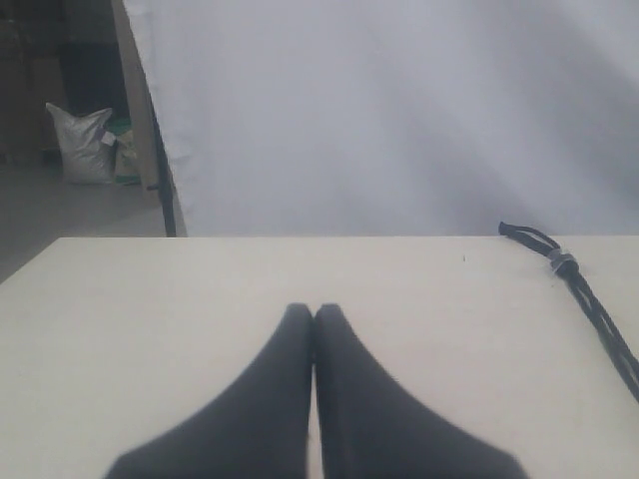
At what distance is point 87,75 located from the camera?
3.310 metres

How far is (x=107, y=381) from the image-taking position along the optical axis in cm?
42.7

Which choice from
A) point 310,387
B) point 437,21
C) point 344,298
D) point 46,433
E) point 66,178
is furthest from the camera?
point 66,178

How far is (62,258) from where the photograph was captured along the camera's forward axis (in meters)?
0.644

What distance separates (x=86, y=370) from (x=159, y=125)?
548mm

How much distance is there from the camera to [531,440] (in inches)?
14.48

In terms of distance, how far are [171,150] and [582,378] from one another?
28.74 inches

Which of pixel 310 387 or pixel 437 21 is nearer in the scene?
pixel 310 387

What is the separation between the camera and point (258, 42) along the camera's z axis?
824 millimetres

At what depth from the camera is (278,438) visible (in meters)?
0.061

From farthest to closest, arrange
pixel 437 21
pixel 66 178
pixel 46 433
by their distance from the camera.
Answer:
pixel 66 178 → pixel 437 21 → pixel 46 433

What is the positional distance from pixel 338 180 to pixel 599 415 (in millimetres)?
584

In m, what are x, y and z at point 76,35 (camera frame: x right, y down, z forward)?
(-1.566, -1.183, 3.224)

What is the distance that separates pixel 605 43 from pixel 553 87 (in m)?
0.100

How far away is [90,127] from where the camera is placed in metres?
3.023

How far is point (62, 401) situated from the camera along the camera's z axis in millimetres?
405

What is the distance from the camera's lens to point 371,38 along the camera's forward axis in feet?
2.671

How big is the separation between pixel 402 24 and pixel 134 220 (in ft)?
7.204

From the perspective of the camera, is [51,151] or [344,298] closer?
[344,298]

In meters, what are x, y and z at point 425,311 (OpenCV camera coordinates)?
(0.116, 0.101, 0.527)

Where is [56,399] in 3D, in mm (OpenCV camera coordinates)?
(-214, 149, 406)

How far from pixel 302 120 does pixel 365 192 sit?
175mm
